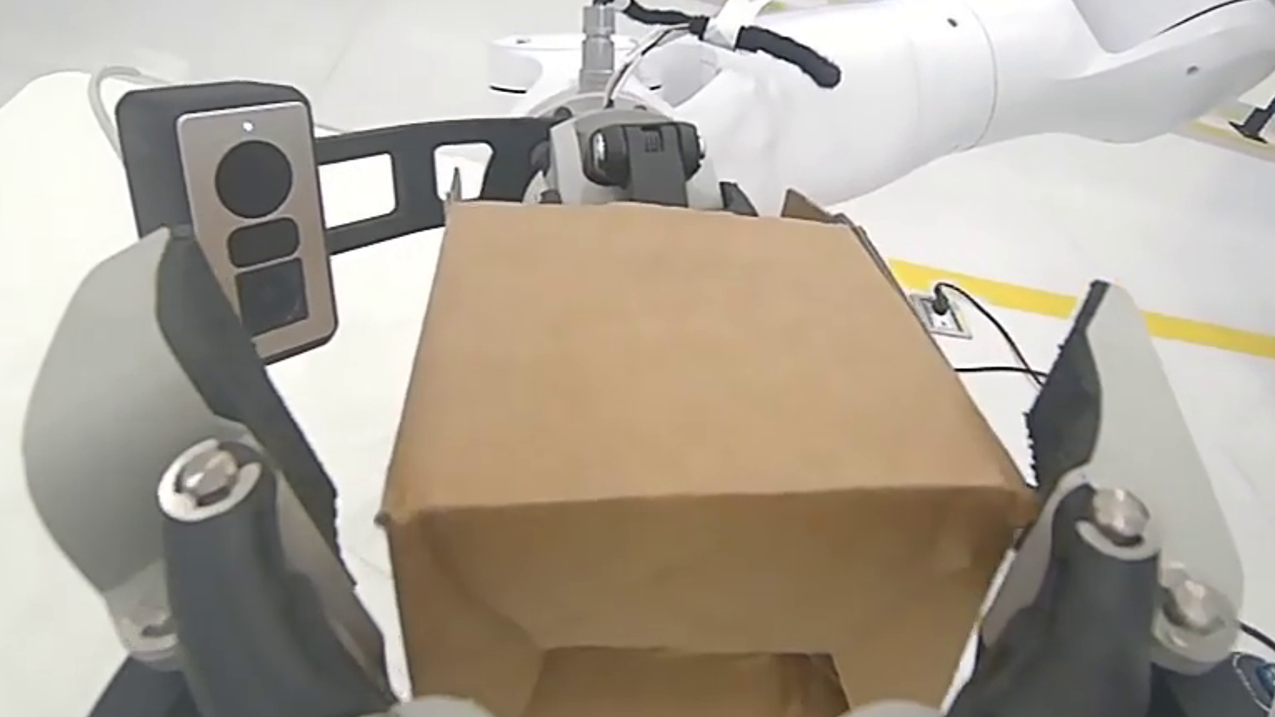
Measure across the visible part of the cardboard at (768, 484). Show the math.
Real span: about 7.4 cm
Edge pixels: (388, 479), (1029, 489)
Span in pixels = sqrt((1029 - 388)^2 + (489 - 479)^2) = 641 px
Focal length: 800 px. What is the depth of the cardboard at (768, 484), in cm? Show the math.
Depth = focal length * real span / span in pixels = 800 * 7.4 / 641 = 9.2 cm
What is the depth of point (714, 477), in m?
0.090
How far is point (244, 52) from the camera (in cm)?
172.8
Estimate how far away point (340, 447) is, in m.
0.396
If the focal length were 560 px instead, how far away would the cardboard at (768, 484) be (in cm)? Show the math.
Depth = focal length * real span / span in pixels = 560 * 7.4 / 641 = 6.5 cm
